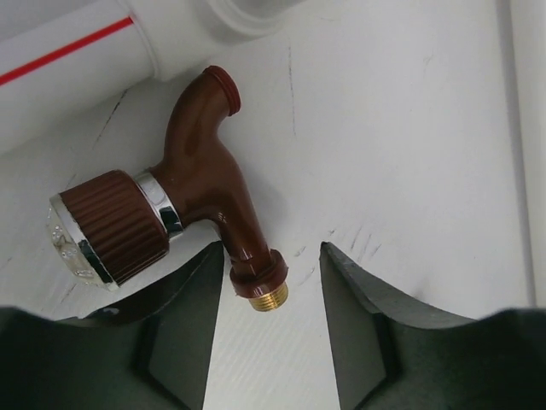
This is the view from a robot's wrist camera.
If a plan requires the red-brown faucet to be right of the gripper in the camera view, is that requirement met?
No.
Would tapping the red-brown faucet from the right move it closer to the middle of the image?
No.
